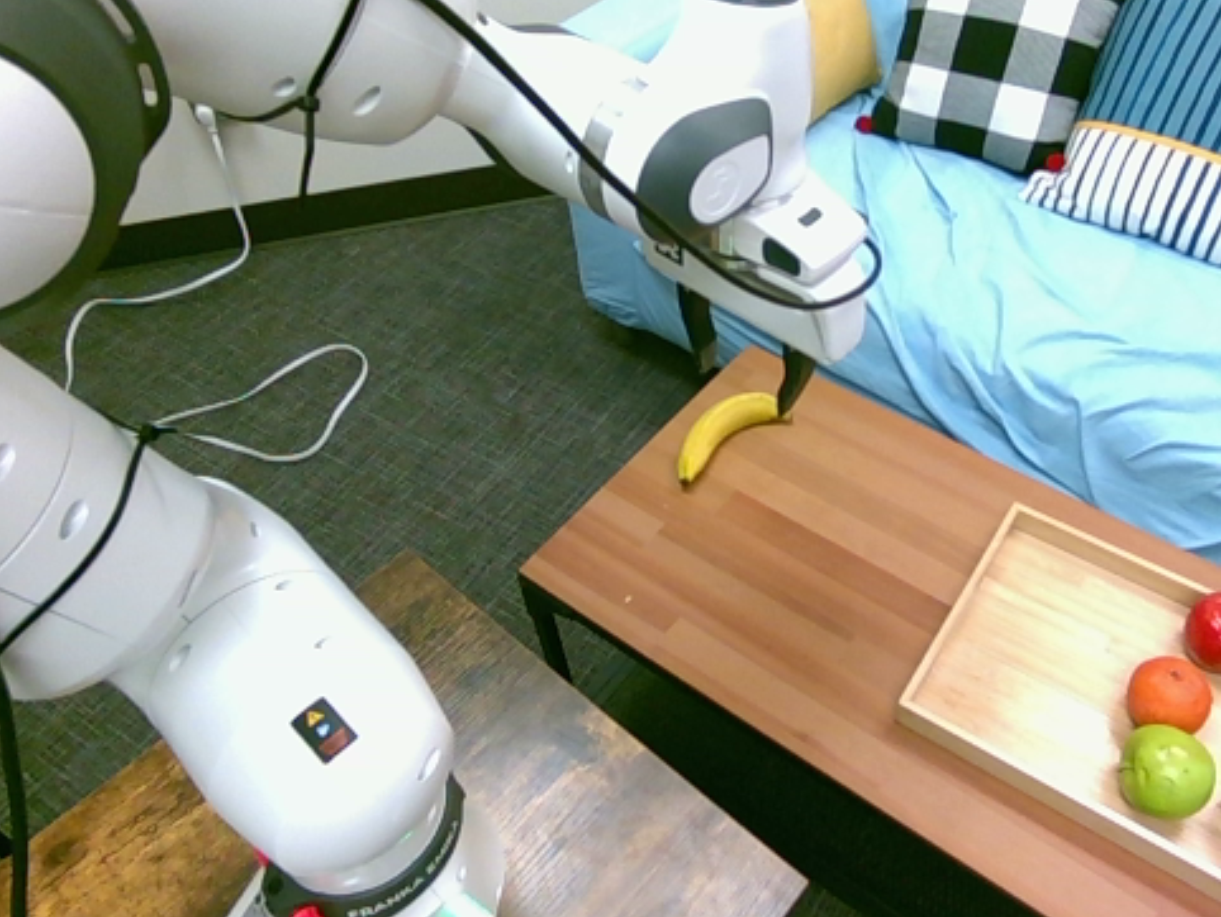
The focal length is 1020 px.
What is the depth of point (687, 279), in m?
0.826
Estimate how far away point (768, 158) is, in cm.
63.0
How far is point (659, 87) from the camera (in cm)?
61.2
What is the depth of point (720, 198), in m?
0.612
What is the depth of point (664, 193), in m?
0.595
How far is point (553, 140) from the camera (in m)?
0.628
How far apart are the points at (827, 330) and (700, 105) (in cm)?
20.5
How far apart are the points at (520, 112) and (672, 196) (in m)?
0.114
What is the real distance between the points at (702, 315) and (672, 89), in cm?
27.0
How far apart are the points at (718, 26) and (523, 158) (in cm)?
14.5
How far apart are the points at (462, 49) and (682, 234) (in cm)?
23.2
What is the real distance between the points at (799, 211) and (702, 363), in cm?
21.8
